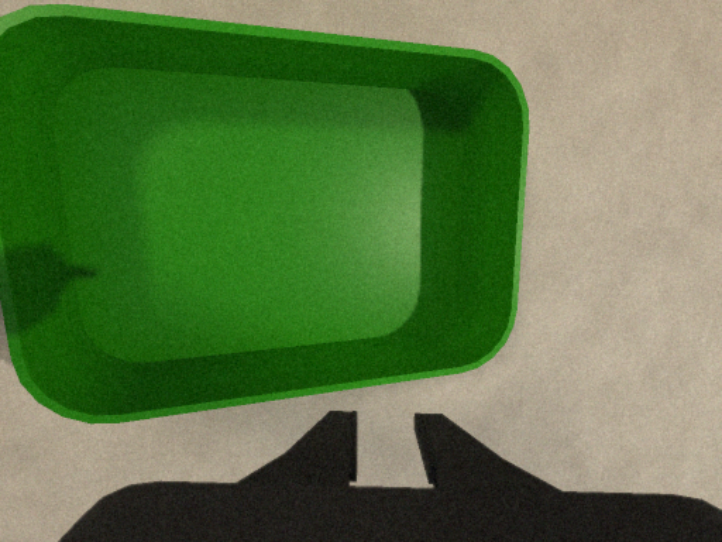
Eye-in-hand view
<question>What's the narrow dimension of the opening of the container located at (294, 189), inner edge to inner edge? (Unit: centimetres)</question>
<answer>22.9</answer>
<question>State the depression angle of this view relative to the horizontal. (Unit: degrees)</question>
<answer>71</answer>
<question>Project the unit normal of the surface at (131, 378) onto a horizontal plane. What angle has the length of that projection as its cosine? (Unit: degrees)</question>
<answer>0</answer>
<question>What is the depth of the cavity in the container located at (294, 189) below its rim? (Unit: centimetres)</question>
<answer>8.5</answer>
